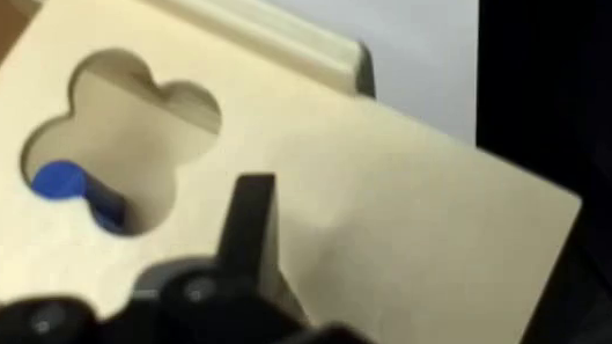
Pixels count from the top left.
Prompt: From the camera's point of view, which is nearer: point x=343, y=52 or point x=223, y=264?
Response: point x=223, y=264

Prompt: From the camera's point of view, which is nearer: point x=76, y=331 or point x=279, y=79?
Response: point x=76, y=331

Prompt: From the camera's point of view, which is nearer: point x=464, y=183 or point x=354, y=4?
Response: point x=464, y=183

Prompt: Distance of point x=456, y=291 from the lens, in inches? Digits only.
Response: 6.9

